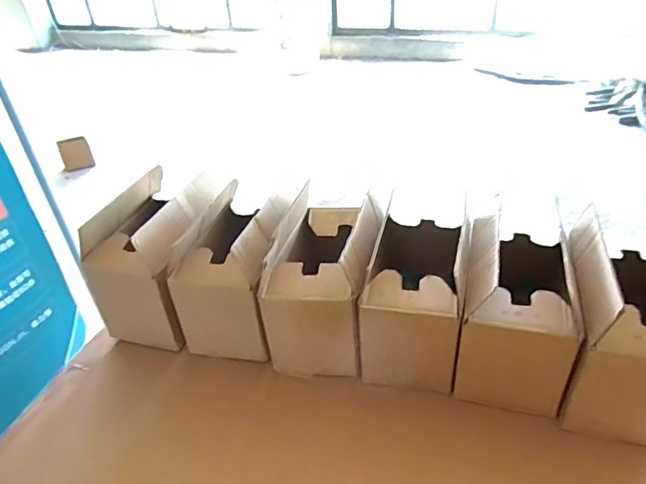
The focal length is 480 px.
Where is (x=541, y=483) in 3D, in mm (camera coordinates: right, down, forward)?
(284, 314, 625)

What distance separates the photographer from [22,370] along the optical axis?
99.1 cm

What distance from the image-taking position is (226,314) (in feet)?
2.41

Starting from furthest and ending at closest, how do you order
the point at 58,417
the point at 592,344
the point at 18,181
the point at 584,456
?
the point at 18,181 > the point at 58,417 > the point at 584,456 > the point at 592,344

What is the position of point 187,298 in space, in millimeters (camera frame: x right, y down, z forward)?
(-203, 85, 721)

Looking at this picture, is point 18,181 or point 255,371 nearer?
point 255,371

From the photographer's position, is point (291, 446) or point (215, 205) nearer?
point (291, 446)

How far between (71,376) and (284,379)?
13.25 inches

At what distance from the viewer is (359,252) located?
0.63m

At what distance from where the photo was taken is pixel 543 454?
63.6 cm

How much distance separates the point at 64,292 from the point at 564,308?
3.179 feet

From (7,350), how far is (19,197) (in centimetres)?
30.6

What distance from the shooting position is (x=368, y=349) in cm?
71.5

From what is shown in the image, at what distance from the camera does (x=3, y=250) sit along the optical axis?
2.950ft

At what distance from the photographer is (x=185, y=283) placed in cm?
70.8

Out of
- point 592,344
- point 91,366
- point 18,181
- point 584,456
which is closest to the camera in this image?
point 592,344

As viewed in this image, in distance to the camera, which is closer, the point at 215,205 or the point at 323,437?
the point at 323,437

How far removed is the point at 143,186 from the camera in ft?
2.66

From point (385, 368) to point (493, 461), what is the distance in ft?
0.61

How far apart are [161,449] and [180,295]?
0.696 ft

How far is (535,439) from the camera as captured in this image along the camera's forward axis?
644 millimetres

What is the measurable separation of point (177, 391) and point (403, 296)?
375 millimetres

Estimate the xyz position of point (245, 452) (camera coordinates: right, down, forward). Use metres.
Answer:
(-0.106, 0.288, 0.657)
